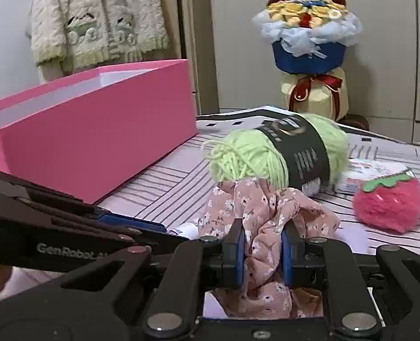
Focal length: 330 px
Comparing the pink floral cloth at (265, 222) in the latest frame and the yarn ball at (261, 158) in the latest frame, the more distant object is the yarn ball.
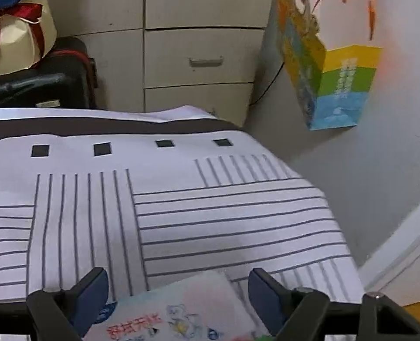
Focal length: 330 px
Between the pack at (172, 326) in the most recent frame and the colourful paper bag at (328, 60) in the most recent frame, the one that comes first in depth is the pack.
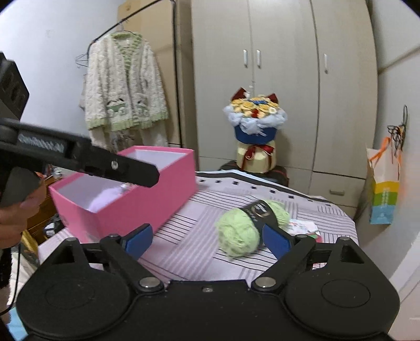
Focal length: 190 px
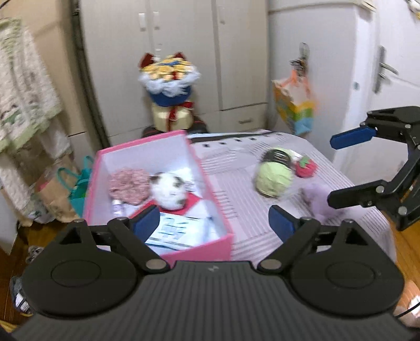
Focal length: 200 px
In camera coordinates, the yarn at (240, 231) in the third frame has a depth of 276 mm.
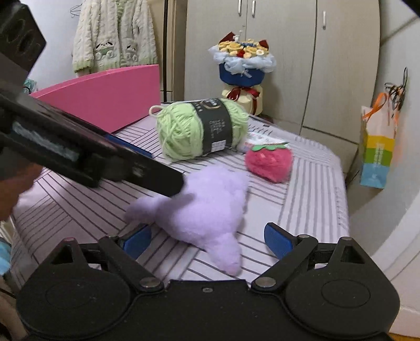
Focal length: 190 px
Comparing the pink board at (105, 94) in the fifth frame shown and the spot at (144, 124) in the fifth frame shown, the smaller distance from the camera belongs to the pink board at (105, 94) in the fifth frame shown.
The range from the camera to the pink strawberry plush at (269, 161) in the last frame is 225 mm.
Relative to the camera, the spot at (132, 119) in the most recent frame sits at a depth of 356 mm.
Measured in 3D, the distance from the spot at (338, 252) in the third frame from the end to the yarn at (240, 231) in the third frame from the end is 213 mm.
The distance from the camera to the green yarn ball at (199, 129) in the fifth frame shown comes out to 228 mm.
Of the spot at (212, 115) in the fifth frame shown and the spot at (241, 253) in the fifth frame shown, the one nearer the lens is the spot at (241, 253) in the fifth frame shown.
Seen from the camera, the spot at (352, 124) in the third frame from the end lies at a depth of 772 mm.
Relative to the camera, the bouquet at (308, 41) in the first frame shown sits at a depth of 711 mm.
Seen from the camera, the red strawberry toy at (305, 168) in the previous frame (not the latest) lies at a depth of 443 mm.
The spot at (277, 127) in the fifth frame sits 421 mm from the camera.
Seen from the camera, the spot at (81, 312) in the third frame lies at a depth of 37 mm.
